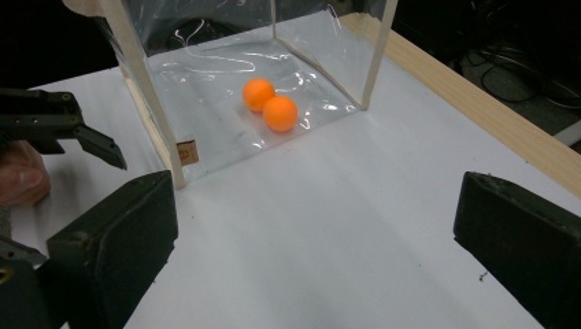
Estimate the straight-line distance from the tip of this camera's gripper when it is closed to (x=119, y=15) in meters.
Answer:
0.155

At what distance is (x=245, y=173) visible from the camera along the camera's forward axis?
1.039 ft

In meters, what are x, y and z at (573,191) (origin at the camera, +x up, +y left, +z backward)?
(-0.031, -0.322, -0.337)

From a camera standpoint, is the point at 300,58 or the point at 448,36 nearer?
the point at 300,58

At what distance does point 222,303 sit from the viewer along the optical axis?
9.43 inches

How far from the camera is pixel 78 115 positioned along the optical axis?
0.732ft

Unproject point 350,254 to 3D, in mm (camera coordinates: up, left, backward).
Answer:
(-81, -54, -268)

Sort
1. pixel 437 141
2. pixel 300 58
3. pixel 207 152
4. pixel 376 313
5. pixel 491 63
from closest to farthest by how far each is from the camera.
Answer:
pixel 376 313
pixel 207 152
pixel 437 141
pixel 300 58
pixel 491 63

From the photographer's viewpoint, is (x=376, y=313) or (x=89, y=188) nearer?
(x=376, y=313)

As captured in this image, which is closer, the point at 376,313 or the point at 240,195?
the point at 376,313

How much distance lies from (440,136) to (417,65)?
18.0cm

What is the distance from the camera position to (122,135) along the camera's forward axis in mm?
343

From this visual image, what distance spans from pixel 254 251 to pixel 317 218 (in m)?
0.067

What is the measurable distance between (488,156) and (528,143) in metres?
0.092

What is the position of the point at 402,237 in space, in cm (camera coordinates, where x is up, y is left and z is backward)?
(-6.9, -10.5, -27.8)

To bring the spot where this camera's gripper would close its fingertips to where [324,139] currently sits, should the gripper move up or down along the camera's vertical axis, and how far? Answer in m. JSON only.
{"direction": "up", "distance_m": 0.036}

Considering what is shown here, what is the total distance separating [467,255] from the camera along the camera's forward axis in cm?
27.0

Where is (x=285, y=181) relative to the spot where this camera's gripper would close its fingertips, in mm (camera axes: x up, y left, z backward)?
(-12, 13, -200)

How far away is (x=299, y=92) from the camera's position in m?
0.398

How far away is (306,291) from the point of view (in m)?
0.247

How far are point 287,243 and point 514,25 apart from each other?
1929mm

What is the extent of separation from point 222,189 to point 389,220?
0.554ft

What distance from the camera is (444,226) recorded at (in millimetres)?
287

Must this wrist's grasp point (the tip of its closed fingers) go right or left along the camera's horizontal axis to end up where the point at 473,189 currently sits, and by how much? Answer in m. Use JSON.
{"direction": "right", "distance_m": 0.042}

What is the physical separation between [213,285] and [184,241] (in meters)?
0.049

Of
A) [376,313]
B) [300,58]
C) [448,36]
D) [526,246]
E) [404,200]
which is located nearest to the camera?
[526,246]

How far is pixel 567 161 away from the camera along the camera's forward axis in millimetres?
368
